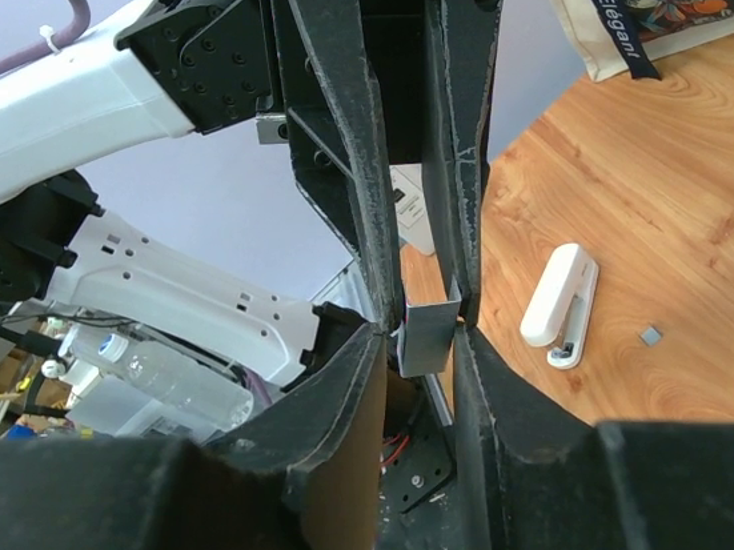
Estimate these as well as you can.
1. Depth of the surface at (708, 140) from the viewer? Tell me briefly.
The surface at (708, 140) sits 47.8 cm from the camera.
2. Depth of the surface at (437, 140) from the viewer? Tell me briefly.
The surface at (437, 140) sits 14.1 cm from the camera.
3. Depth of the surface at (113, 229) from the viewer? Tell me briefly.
The surface at (113, 229) sits 43.8 cm from the camera.
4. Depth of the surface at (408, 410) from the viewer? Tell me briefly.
The surface at (408, 410) sits 55.3 cm from the camera.
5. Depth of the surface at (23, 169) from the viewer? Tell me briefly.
The surface at (23, 169) sits 34.3 cm from the camera.
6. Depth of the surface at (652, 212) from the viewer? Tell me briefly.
The surface at (652, 212) sits 48.4 cm from the camera.
